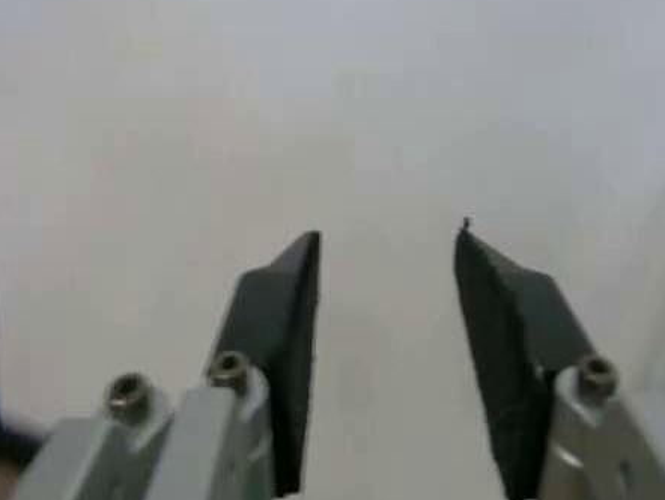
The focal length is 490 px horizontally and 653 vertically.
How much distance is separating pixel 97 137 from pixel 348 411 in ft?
1.01

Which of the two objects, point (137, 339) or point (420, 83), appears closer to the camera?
point (420, 83)

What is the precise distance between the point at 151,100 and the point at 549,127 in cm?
33.9

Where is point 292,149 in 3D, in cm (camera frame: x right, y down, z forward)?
(-3.3, -6.5, 42.9)

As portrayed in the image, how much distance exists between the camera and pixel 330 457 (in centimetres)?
50.8

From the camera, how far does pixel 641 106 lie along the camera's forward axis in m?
0.37

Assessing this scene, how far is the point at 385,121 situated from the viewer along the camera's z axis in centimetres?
40.9

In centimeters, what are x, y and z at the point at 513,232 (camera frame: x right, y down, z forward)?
(15.8, -1.1, 41.6)

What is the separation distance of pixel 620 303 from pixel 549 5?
20.1 centimetres

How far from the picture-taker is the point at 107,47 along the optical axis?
17.01 inches

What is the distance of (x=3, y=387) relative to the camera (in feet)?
1.82

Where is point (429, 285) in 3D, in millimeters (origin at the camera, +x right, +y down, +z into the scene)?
(89, 25, 440)

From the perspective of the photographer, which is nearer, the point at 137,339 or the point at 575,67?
the point at 575,67

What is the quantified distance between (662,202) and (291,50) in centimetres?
32.0

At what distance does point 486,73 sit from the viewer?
0.39 meters

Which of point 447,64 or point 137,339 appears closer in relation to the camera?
point 447,64

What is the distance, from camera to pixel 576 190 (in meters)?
0.40

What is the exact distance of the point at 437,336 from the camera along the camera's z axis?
452mm

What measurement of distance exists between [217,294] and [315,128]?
15.8 centimetres

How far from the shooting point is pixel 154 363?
0.51m

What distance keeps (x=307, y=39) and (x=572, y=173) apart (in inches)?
9.15
